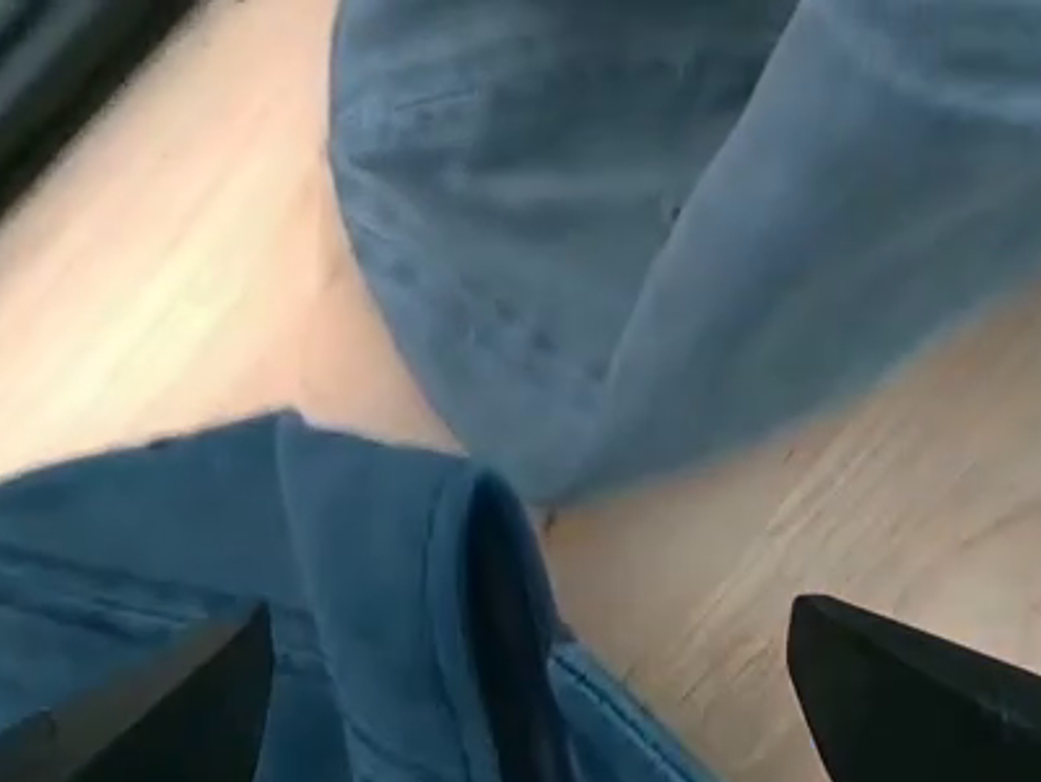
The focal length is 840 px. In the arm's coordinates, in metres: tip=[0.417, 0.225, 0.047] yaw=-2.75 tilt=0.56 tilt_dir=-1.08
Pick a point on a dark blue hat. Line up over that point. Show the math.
Dark blue hat: pixel (382, 702)
Spot straight below the gripper: (519, 624)
Error right in the picture ~ -0.019 m
Error up in the picture ~ -0.010 m
Picture right, in the arm's axes = (cos(yaw), sin(yaw)) = (cos(-2.75), sin(-2.75)) = (-0.924, -0.382)
Picture up, in the arm's axes = (-sin(yaw), cos(yaw)) = (0.382, -0.924)
Move = error right * picture right + error up * picture up = -0.019 * (-0.924, -0.382) + (-0.010) * (0.382, -0.924) = (0.014, 0.016) m
Goal = tip + move = (0.417, 0.225) + (0.014, 0.016) = (0.431, 0.241) m
Length of the move = sqrt(0.014**2 + 0.016**2) = 0.021 m
Lined up before moving (within 0.02 m)? 0.021 >= 0.02, so no
